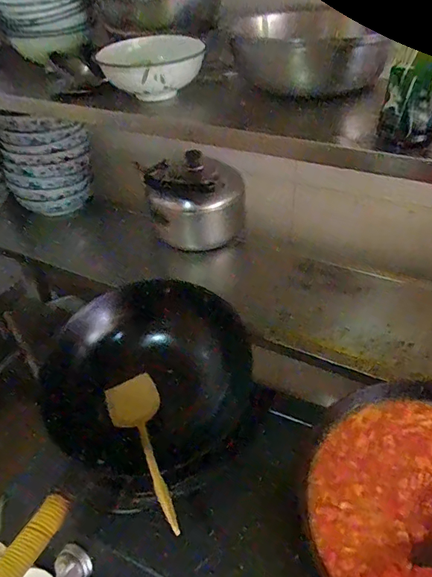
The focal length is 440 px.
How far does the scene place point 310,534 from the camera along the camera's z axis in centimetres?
50.9

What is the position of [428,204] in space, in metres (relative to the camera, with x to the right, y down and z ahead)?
(0.496, -0.196, 1.033)

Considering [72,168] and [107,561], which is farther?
[72,168]

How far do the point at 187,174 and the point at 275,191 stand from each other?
230mm

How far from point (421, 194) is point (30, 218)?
1048 mm

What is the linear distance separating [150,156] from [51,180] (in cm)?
31.1

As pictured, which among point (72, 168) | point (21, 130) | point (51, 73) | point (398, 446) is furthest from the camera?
point (72, 168)

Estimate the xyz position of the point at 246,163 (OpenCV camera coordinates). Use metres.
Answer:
(0.074, -0.308, 1.092)

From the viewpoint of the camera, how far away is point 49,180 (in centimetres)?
124.4

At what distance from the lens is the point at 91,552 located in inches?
24.04

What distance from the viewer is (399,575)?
46.7 cm

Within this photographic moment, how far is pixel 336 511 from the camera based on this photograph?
0.521 metres

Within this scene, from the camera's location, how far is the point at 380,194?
42.74 inches

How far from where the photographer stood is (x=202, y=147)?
1.087 metres

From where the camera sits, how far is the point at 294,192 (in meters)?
1.146

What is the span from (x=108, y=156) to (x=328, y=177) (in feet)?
2.004

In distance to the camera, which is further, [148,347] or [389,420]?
[148,347]

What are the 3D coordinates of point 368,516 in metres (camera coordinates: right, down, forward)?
(0.178, 0.265, 0.516)

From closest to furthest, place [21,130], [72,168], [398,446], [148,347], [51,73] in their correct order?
[398,446] < [148,347] < [51,73] < [21,130] < [72,168]

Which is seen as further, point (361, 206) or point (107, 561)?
point (361, 206)

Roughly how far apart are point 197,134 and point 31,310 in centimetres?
59.2

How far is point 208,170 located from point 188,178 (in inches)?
2.18

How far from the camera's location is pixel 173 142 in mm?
1086
